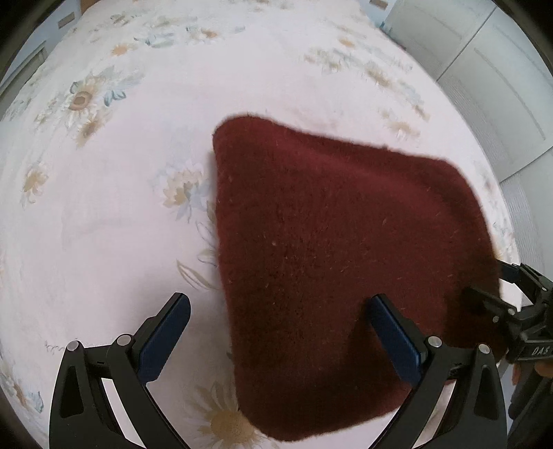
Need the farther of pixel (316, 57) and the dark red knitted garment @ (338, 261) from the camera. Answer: Pixel (316, 57)
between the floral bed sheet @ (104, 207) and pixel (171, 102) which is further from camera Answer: Pixel (171, 102)
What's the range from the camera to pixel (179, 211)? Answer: Around 167 mm
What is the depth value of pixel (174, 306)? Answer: Around 95 mm
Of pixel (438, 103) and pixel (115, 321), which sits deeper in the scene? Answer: Pixel (438, 103)
